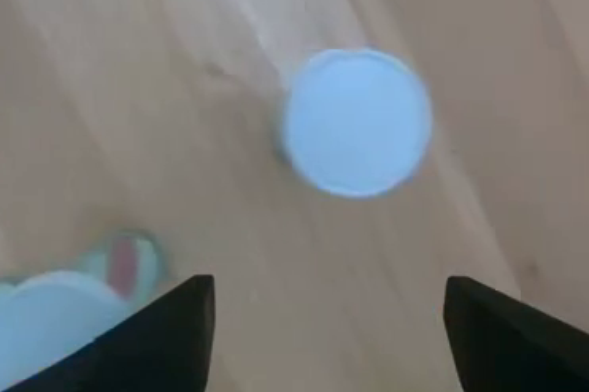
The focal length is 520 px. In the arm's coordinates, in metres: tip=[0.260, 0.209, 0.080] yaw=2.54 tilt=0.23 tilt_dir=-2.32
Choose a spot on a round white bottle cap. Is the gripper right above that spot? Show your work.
Round white bottle cap: pixel (357, 123)
Going straight down, the gripper lands at: (321, 244)
Offset right in the image ≈ 0.000 m
Offset up in the image ≈ 0.035 m
Image right, in the arm's axes = (cos(yaw), sin(yaw)) = (cos(2.54), sin(2.54)) = (-0.824, 0.566)
Image up, in the arm's axes = (-sin(yaw), cos(yaw)) = (-0.566, -0.824)
Move = offset right × image right + offset up × image up = 0.000 × (-0.824, 0.566) + 0.035 × (-0.566, -0.824) = (-0.020, -0.029) m
Goal = tip + move = (0.260, 0.209) + (-0.020, -0.029) = (0.240, 0.180) m
Length of the move = √((-0.020)² + (-0.029)²) = 0.035 m
Lined up (within 0.02 m)? 0.035 ≥ 0.02, so no
